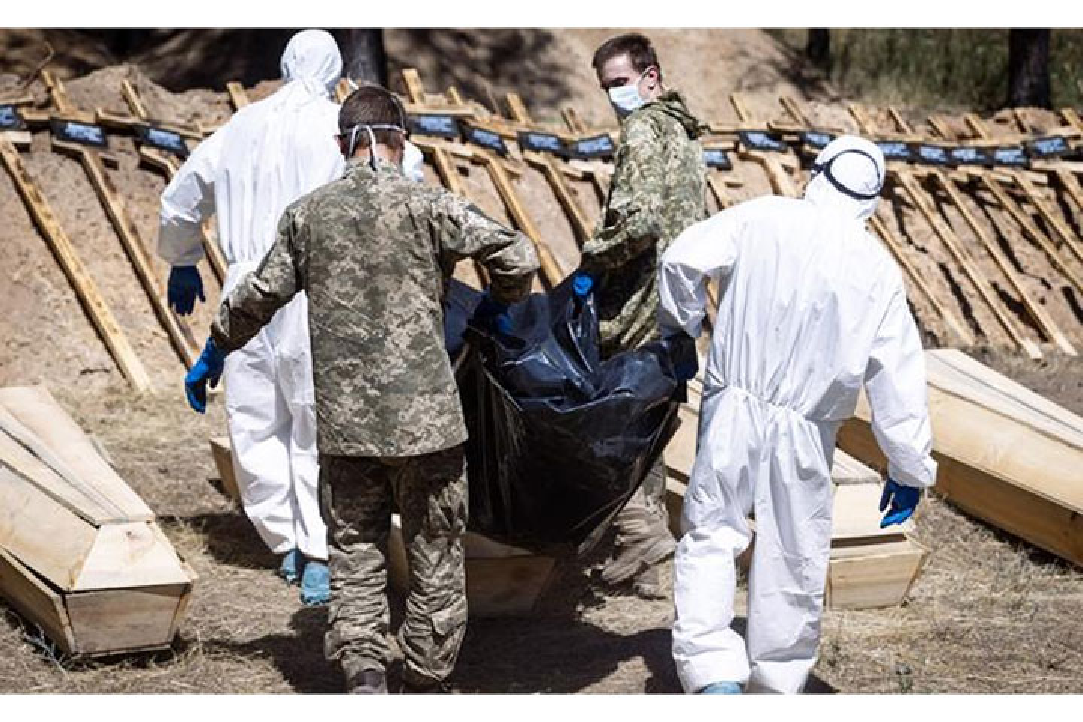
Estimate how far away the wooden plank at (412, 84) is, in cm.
1043.0
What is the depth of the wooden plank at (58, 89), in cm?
978.9
